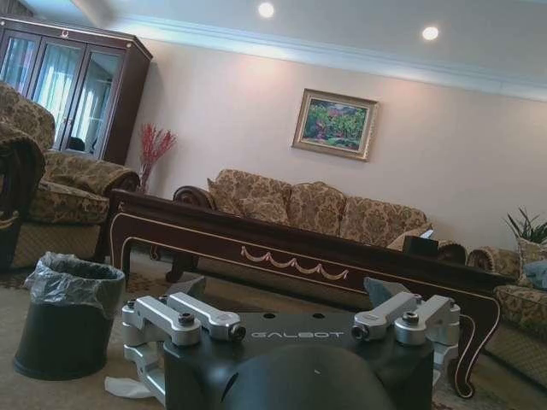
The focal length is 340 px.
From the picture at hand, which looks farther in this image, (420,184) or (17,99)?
(420,184)

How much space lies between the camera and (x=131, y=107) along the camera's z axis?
3.635 metres

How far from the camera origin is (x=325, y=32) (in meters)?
3.386

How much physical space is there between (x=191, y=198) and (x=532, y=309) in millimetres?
2230

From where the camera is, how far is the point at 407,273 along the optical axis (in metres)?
1.350

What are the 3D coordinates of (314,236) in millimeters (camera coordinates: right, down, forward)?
(181, 117, 1361)

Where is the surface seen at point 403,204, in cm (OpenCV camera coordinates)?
(137.1, -2.9, 340.6)

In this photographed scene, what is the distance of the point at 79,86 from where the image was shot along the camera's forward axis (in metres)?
3.409

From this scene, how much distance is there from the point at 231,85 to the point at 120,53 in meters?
1.166

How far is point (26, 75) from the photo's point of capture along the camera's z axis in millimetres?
3510

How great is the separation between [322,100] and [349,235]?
1.506 meters

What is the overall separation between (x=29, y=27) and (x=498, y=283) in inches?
183.64

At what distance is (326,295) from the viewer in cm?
249.2

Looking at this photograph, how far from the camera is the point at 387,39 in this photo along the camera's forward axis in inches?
128.78

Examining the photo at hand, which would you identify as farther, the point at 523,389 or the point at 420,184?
the point at 420,184

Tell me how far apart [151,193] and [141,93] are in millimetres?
1160

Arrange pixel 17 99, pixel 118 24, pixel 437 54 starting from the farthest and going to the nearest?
pixel 118 24 → pixel 437 54 → pixel 17 99

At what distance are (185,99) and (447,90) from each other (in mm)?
2802

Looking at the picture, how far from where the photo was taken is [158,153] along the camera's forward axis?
360.4 cm

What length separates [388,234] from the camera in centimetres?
304.3

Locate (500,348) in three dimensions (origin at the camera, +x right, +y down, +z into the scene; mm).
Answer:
(1325, 813, 1901)

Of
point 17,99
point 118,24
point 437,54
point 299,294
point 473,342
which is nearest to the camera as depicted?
point 473,342
